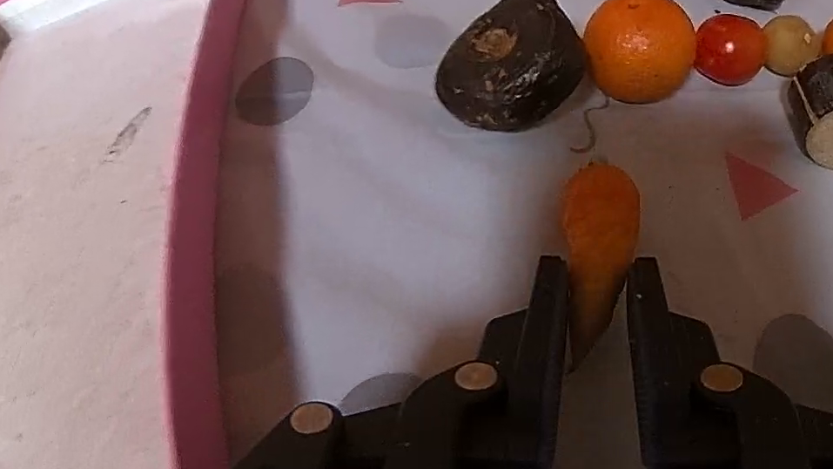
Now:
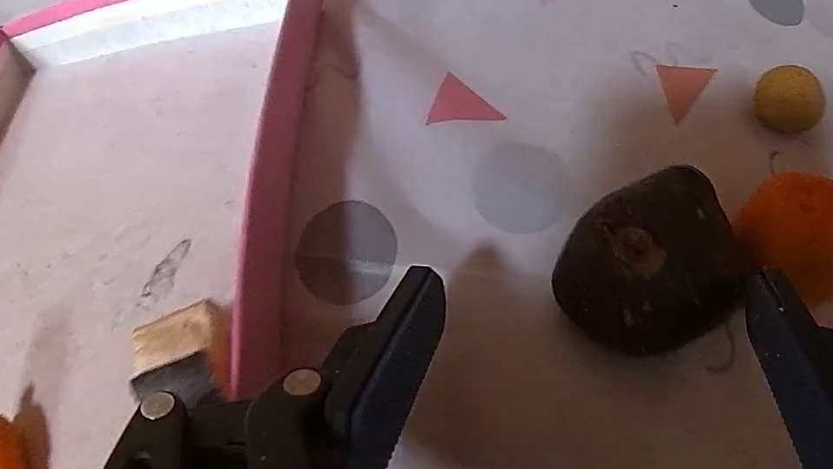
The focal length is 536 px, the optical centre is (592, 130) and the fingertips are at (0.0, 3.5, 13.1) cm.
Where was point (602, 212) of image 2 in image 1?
[469, 29]
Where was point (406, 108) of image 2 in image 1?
[322, 0]
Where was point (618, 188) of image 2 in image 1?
[482, 14]
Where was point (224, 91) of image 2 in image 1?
[175, 13]
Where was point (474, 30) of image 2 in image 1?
out of view
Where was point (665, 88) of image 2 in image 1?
out of view
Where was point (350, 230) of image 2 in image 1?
[278, 76]
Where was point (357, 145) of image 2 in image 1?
[285, 29]
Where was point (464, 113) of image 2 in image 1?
out of view
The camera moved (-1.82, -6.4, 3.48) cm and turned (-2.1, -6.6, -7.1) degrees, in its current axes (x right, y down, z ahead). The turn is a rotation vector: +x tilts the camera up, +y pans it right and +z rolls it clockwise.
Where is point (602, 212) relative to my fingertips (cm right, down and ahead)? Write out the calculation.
Match in image 1: (469, 29)
Lens distortion: small
Without the rotation = (469, 29) rotated by (2.1, 6.6, 7.1) degrees = (546, 0)
Parallax in y = 0 − 212 = -212 px
Pixels from centre = 0 − 130 = -130 px
Depth = (focal length × move down − pixels from centre × move ahead) ÷ parallax = (536 × (-6.4) − (-130) × 3.48) ÷ (-212) = (-3430.4 − (-452.4)) ÷ (-212) = -2978 ÷ (-212) = 14.0 cm
Right of the camera = (x − centre x) × depth ÷ focal length = (602 − 592) × 14.0 ÷ 536 = 0.3 cm
Down from the camera = (y − centre y) × depth ÷ focal length = (212 − 130) × 14.0 ÷ 536 = 2.1 cm
Offset = (right, down, depth) − fingertips = (0.3, 2.1, 14.0) − (0.0, 3.5, 13.1) = (0.3, -1.4, 0.9) cm
Between the fingers? maybe
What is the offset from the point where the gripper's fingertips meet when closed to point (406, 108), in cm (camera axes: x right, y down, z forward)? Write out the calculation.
Match in image 1: (322, 0)
Lens distortion: too large to triangulate
Depth by eye ≈ 16.6 cm
Right of the camera ≈ -6.0 cm
Down from the camera ≈ -0.7 cm
Offset = (right, down, depth) − fingertips = (-6.0, -0.7, 16.6) − (0.0, 3.5, 13.1) = (-6.0, -4.2, 3.5) cm
Between the fingers? no
